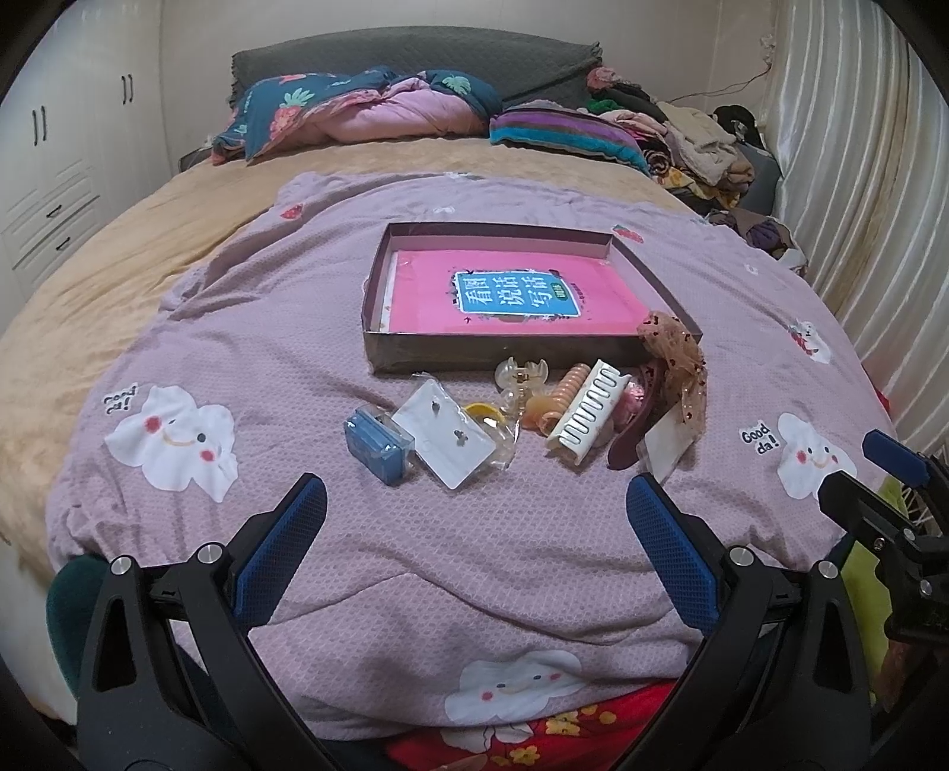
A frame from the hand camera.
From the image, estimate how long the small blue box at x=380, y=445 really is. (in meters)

0.049

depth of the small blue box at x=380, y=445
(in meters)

0.210

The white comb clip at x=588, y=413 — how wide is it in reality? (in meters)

0.028

